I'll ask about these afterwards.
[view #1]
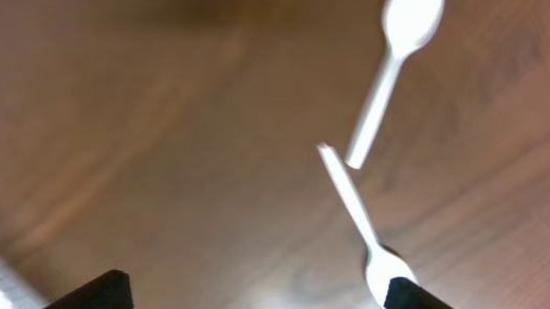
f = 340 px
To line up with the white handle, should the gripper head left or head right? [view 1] right
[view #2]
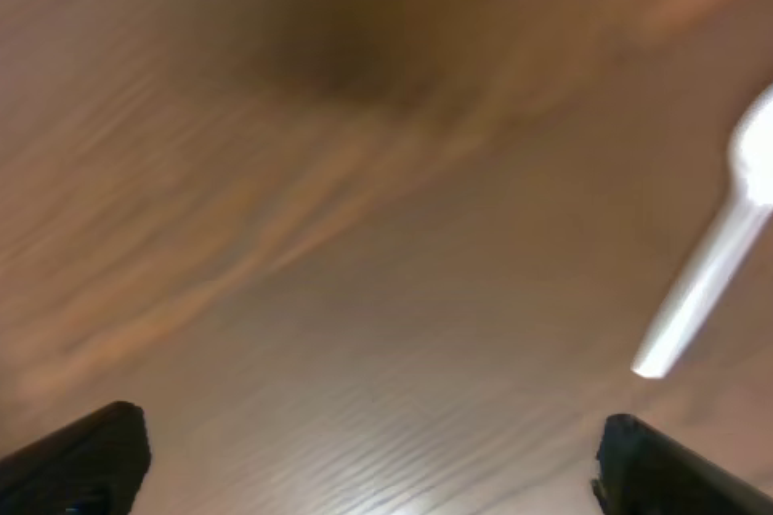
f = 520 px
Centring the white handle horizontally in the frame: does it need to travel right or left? left
